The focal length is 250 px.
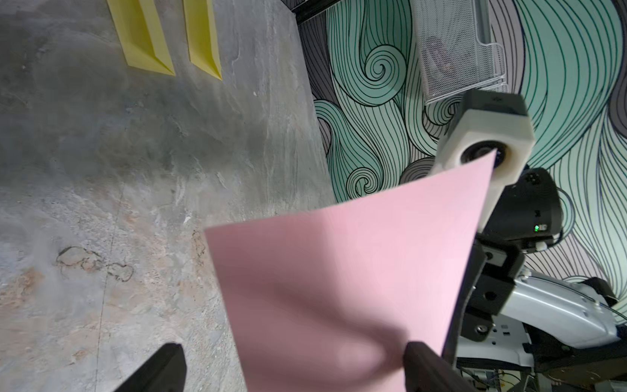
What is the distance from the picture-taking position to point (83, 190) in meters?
0.194

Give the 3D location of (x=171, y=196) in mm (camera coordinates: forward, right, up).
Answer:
(267, -158, -1)

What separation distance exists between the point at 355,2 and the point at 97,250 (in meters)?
0.815

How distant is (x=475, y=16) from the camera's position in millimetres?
594

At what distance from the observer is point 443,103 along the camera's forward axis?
70.2 centimetres

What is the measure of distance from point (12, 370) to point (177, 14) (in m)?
0.375

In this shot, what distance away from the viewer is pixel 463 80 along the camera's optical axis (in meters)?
0.605

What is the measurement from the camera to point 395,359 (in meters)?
0.096

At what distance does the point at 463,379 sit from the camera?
0.074 meters

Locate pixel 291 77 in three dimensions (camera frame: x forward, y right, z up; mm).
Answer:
(636, -57, 270)

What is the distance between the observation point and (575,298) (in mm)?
326

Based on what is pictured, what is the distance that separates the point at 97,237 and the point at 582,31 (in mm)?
909

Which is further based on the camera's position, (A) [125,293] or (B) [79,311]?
(A) [125,293]

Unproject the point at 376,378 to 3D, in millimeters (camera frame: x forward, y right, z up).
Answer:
(95, 24, -66)

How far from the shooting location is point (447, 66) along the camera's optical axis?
24.03 inches

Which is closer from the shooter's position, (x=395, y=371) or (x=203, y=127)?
(x=395, y=371)

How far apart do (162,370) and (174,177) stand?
0.241 metres

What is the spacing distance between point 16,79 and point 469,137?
0.308m

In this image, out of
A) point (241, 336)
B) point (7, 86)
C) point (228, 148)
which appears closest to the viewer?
point (241, 336)

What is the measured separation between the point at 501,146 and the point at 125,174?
28.9 centimetres

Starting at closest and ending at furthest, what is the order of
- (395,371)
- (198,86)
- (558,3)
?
(395,371) → (198,86) → (558,3)

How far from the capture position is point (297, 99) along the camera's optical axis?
642mm

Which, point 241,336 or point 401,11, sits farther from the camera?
point 401,11
